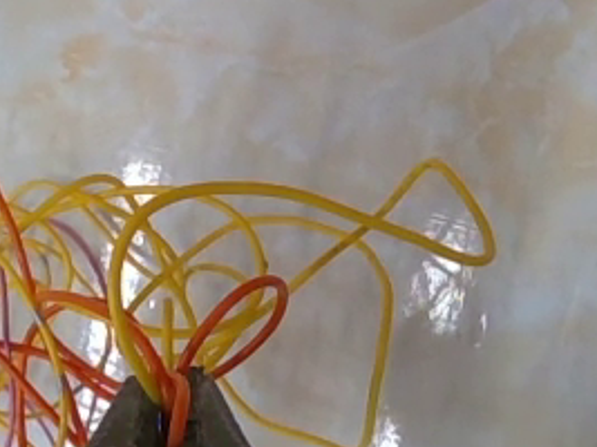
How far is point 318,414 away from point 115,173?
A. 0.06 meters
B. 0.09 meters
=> B
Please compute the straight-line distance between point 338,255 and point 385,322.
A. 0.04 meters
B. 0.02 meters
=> B
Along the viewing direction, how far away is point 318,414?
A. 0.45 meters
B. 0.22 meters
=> B
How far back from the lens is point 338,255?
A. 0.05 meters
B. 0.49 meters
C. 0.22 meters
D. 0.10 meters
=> C
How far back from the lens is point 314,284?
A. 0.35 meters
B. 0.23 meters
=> B
